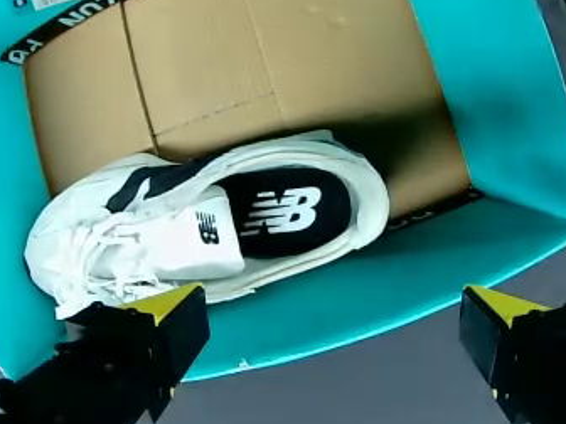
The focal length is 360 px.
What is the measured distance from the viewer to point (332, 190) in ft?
0.731

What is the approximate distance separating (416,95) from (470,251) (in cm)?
15.4

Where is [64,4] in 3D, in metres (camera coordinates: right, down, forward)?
(-0.199, -0.167, 0.225)

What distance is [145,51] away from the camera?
0.919 ft

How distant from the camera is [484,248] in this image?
0.178 metres

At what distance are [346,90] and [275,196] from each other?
11.8 cm

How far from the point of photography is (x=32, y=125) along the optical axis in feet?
0.979

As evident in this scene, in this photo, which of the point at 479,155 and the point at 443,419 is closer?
the point at 479,155

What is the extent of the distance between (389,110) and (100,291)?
0.860ft

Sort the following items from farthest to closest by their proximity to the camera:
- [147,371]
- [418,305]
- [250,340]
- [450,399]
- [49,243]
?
1. [450,399]
2. [49,243]
3. [250,340]
4. [418,305]
5. [147,371]

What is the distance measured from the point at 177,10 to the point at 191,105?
0.090 meters

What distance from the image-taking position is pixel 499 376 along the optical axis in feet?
0.244

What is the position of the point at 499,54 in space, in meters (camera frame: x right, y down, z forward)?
(0.130, -0.093, 0.170)

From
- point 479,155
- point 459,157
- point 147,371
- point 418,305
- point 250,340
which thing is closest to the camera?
point 147,371

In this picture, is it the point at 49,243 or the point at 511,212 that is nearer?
the point at 511,212

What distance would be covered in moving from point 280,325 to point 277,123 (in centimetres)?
16.8

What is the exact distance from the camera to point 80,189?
24.2cm

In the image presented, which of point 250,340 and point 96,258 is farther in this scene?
point 96,258

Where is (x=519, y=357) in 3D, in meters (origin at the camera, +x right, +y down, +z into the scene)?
(0.053, 0.037, 0.065)

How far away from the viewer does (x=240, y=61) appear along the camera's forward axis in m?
0.278

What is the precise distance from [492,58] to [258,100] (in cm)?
18.5

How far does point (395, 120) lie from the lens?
0.279 meters

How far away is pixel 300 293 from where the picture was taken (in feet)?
0.713
